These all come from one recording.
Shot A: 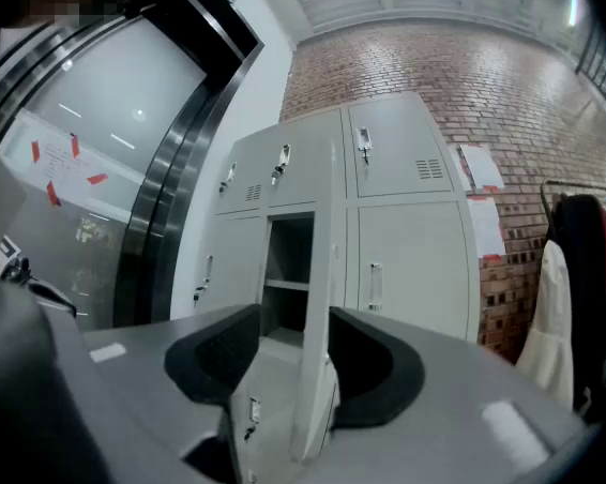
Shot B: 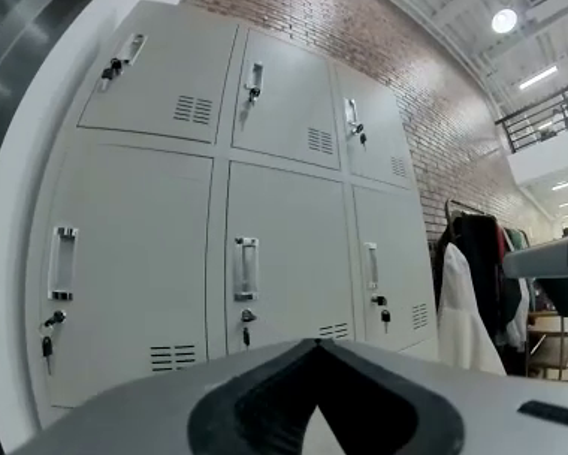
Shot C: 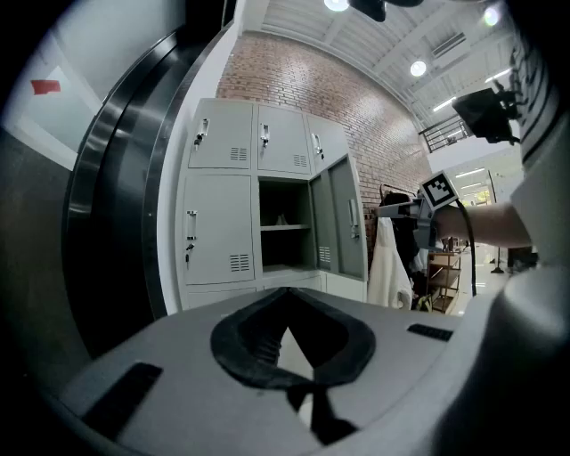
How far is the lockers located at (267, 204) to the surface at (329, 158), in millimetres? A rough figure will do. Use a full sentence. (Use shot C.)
The estimated distance from the surface at (329, 158) to the lockers located at (267, 204) is 438 mm.
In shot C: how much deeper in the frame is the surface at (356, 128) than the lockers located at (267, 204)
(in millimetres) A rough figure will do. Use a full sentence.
Depth-wise, the surface at (356, 128) exceeds the lockers located at (267, 204) by 679 mm.
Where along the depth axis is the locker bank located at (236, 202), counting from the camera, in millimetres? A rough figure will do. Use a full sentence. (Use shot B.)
The distance from the camera to the locker bank located at (236, 202) is 399 mm.
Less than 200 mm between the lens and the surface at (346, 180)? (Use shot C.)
no
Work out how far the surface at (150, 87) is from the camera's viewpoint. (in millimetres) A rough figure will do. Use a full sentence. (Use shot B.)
The surface at (150, 87) appears at a camera distance of 377 mm.
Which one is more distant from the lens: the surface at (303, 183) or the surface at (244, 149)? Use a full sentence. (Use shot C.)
From the camera's viewpoint, the farther of the surface at (303, 183) and the surface at (244, 149) is the surface at (303, 183).
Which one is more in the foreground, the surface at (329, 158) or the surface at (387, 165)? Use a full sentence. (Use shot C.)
Looking at the surface at (329, 158) and the surface at (387, 165), what sits nearer the lens is the surface at (329, 158).
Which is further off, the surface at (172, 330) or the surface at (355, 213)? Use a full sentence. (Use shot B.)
Depth comparison of the surface at (172, 330) and the surface at (355, 213): the farther is the surface at (355, 213).
